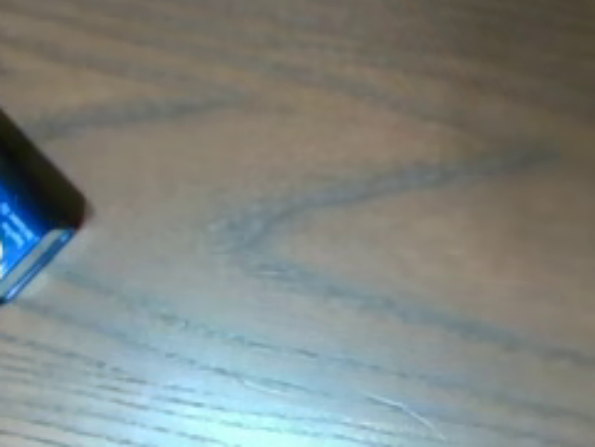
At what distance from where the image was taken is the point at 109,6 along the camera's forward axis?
11.24 inches

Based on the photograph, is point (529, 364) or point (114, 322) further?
point (114, 322)

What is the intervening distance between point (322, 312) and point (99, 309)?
0.08 metres

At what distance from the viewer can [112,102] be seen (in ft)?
0.93

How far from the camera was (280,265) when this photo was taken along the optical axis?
0.27 meters

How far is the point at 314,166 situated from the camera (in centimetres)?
27.0

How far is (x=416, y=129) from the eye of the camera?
0.26 m

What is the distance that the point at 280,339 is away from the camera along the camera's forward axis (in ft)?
0.89

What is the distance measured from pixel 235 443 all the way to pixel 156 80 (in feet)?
0.41

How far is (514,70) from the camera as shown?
0.26 metres

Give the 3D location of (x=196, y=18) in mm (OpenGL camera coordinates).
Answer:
(-34, 70, -280)

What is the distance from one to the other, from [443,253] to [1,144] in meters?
0.16

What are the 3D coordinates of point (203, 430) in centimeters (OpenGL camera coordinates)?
(-3.0, -6.9, -27.3)

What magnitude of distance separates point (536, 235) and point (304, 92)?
0.298 ft

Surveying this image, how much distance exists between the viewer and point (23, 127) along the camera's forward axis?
0.29 meters

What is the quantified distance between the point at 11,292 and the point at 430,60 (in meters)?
0.16

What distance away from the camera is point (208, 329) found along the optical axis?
274 mm

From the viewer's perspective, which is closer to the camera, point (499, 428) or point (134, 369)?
point (499, 428)

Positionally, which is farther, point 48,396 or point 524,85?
point 48,396

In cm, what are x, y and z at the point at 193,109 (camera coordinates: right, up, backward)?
(-3.4, 3.9, -27.8)

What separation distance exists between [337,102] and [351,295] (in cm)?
6.4
